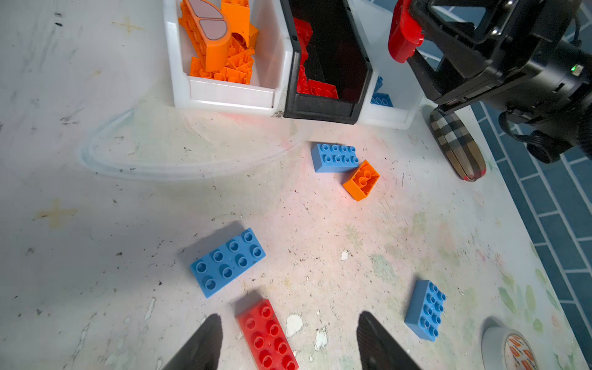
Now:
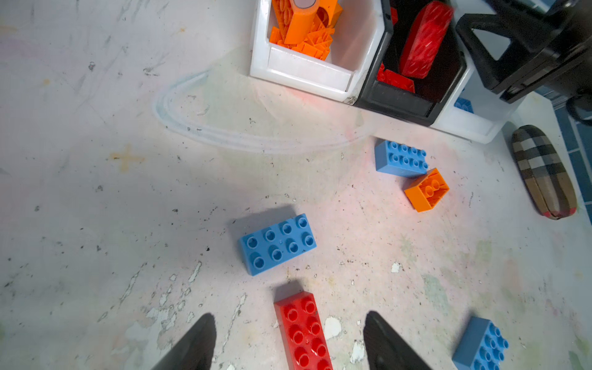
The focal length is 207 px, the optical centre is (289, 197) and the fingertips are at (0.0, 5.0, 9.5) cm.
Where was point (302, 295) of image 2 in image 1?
[259, 303]
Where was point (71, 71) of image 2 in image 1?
out of view
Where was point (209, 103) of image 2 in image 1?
[139, 140]
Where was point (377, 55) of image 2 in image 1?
[292, 73]
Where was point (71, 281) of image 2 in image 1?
[12, 353]
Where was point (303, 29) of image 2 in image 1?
[220, 56]
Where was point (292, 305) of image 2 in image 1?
[250, 315]
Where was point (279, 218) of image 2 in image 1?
[227, 237]
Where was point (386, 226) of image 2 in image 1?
[331, 220]
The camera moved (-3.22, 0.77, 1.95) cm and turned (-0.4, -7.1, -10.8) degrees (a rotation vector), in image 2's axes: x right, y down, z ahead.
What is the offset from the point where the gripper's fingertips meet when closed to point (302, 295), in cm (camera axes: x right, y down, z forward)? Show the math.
In image 1: (259, 303)
Lens distortion: small
Corrected for the turn = (259, 303) rotated by (0.4, 7.1, 10.8) degrees = (266, 295)
Parallax in x = 266 - 302 = -36 px
Pixels from centre = 266 - 289 = -23 px
Depth = (focal length * move right - pixels from centre * move ahead) / parallax = (207 * (-3.22) - (-23) * 1.95) / (-36) = (-666.54 - (-44.85)) / (-36) = -621.69 / (-36) = 17.3 cm
Right of the camera ~ 1.1 cm
Down from the camera ~ 7.6 cm
From the fingertips = (right, down, depth) - fingertips = (1.1, 7.6, 17.3) - (0.0, 5.0, 9.5) = (1.1, 2.6, 7.8) cm
Between the fingers? no
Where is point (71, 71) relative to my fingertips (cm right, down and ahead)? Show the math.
In image 1: out of view, so can't triangulate
Depth by eye ~ 17.2 cm
Right of the camera ~ -18.0 cm
Down from the camera ~ -9.9 cm
From the fingertips = (right, down, depth) - fingertips = (-18.0, -9.9, 17.2) - (0.0, 5.0, 9.5) = (-18.0, -14.9, 7.7) cm
Between the fingers? no
